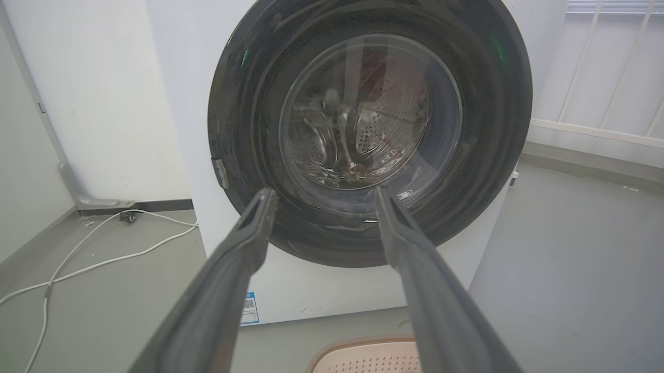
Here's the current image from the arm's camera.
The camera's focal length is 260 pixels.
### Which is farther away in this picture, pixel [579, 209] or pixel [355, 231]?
Pixel [579, 209]

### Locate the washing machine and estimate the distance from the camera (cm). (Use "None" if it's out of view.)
[321, 289], 57.5 cm

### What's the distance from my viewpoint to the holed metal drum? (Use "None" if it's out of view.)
47.1 cm

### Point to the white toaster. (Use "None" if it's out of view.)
None

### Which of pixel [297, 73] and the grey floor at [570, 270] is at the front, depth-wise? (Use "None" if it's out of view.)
Pixel [297, 73]

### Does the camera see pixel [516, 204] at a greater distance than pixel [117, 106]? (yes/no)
Yes

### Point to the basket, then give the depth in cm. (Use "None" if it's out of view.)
[363, 357], 45.3 cm

